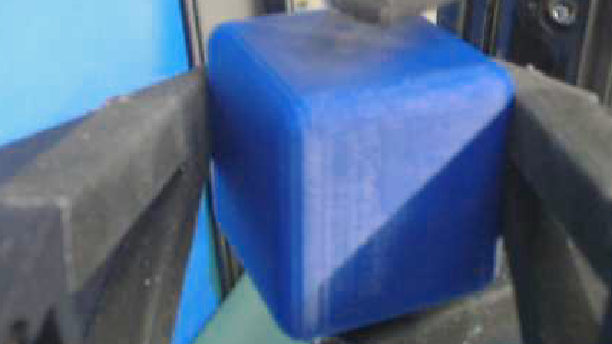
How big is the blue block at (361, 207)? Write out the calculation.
Actual size ≈ 4.6 cm
Endpoints: (361, 23), (361, 327)
Size in the image = 327 − 23 = 304 px
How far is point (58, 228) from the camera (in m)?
0.090
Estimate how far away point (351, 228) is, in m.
0.128
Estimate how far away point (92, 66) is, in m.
0.545
